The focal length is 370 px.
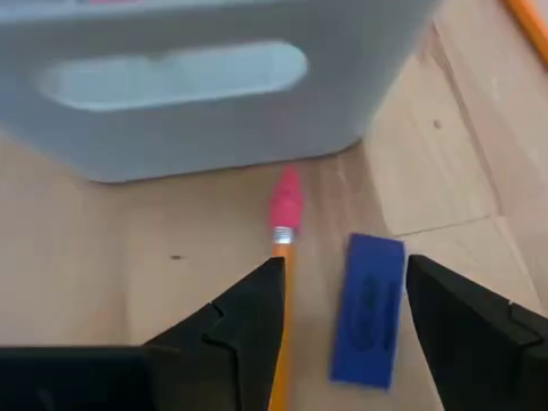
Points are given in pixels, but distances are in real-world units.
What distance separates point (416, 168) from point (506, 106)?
0.173ft

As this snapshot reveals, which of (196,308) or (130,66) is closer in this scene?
(196,308)

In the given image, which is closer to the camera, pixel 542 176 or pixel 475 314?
pixel 475 314

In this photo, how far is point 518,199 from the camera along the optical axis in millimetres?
137

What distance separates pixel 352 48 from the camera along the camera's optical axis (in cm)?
8.4

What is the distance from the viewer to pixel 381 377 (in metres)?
0.117

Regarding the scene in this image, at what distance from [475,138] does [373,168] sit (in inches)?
1.83

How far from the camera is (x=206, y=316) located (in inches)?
2.72

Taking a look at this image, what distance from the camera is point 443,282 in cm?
8.1

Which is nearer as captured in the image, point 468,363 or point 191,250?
point 468,363

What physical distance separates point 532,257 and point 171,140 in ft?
0.444

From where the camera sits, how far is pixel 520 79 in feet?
0.511

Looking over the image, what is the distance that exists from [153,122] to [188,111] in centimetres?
1.2

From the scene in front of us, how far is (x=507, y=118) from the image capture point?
5.88 inches

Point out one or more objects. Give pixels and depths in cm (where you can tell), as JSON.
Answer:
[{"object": "bin wall", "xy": [171, 79], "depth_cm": 16.6}, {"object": "blue eraser", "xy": [368, 308], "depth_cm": 12.3}, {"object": "pencil", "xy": [281, 372]}]

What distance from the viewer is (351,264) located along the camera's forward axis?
130mm

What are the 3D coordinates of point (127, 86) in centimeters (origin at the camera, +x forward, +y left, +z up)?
(16.6, 6.3, 5.2)

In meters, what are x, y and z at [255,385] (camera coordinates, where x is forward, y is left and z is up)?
(0.072, 0.004, -0.035)
